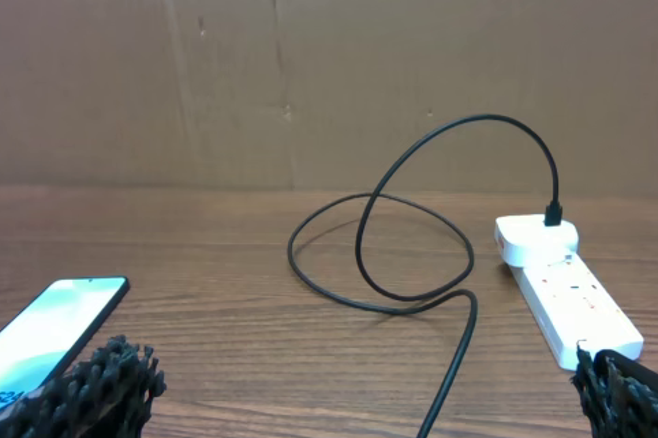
(1) What's the range from the camera to the phone in inches? Leave out the unit.
Solution: 13.6
(2) Tell me the sideways distance I'd have to cover to line up with the phone. Give it in inches.
Solution: left by 10.7
